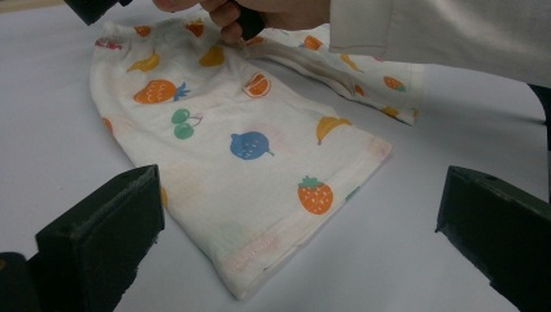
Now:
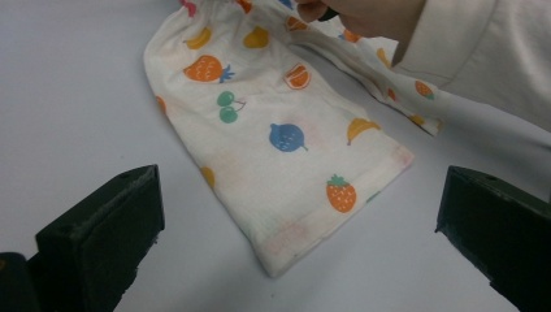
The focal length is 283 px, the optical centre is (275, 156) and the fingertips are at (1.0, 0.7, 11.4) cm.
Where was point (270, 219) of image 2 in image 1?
[234, 232]
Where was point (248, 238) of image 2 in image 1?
[208, 257]
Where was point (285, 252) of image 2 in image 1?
[252, 268]
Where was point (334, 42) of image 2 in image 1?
[294, 50]
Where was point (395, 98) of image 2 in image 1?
[364, 93]
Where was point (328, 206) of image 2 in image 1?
[301, 209]
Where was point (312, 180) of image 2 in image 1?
[281, 184]
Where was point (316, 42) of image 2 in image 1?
[275, 52]
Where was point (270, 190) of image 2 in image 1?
[233, 201]
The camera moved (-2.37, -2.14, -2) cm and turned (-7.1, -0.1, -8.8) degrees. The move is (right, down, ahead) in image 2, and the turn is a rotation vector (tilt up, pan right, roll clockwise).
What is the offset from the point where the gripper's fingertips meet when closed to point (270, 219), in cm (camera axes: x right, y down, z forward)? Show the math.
In image 1: (234, 232)
Lens distortion: small
Without the rotation = (234, 232) rotated by (7.1, 0.1, 8.8) degrees = (227, 189)
Shift in x = 227 − 270 = -43 px
Pixels from centre = 227 − 275 = -48 px
Depth = (focal length × move right − pixels from centre × move ahead) ÷ shift = (283 × (-2.37) − (-48) × (-2)) ÷ (-43) = (-670.71 − 96) ÷ (-43) = -766.71 ÷ (-43) = 17.8 cm
Right of the camera = (x − centre x) × depth ÷ focal length = (270 − 275) × 17.8 ÷ 283 = -0.3 cm
Down from the camera = (y − centre y) × depth ÷ focal length = (219 − 156) × 17.8 ÷ 283 = 4.0 cm
From the fingertips = (right, down, depth) − fingertips = (-0.3, 4.0, 17.8) − (1.0, 0.7, 11.4) = (-1.3, 3.3, 6.4) cm
Would closing now pinch that exact spot? no
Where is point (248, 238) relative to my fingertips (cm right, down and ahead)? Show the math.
In image 1: (208, 257)
Lens distortion: small
Without the rotation = (208, 257) rotated by (7.1, 0.1, 8.8) degrees = (199, 208)
Shift in x = 199 − 248 = -49 px
Pixels from centre = 199 − 275 = -76 px
Depth = (focal length × move right − pixels from centre × move ahead) ÷ shift = (283 × (-2.37) − (-76) × (-2)) ÷ (-49) = (-670.71 − 152) ÷ (-49) = -822.71 ÷ (-49) = 16.8 cm
Right of the camera = (x − centre x) × depth ÷ focal length = (248 − 275) × 16.8 ÷ 283 = -1.6 cm
Down from the camera = (y − centre y) × depth ÷ focal length = (238 − 156) × 16.8 ÷ 283 = 4.9 cm
From the fingertips = (right, down, depth) − fingertips = (-1.6, 4.9, 16.8) − (1.0, 0.7, 11.4) = (-2.6, 4.2, 5.4) cm
Would closing now pinch that exact spot? no
